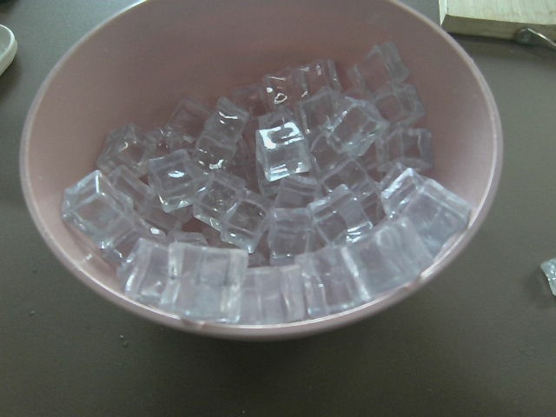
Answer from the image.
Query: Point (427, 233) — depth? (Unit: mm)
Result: About 155 mm.
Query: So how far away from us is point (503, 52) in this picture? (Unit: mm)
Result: About 336 mm.
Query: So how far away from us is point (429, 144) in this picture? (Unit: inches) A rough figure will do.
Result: About 8 in.
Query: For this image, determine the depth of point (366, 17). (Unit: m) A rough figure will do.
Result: About 0.22 m.
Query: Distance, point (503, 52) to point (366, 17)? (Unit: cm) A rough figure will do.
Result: About 18 cm.
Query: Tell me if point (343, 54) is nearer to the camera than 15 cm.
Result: No.
